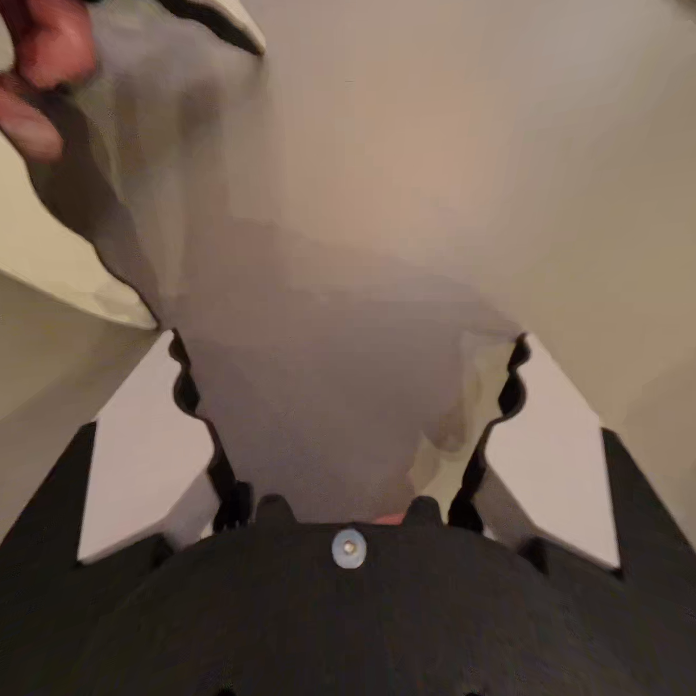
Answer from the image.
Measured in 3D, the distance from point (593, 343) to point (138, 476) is 183 mm.
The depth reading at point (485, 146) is 149 mm.
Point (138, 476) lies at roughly 64 mm from the camera.
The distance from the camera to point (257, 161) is 151 mm.
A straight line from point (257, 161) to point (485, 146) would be 117 mm long.
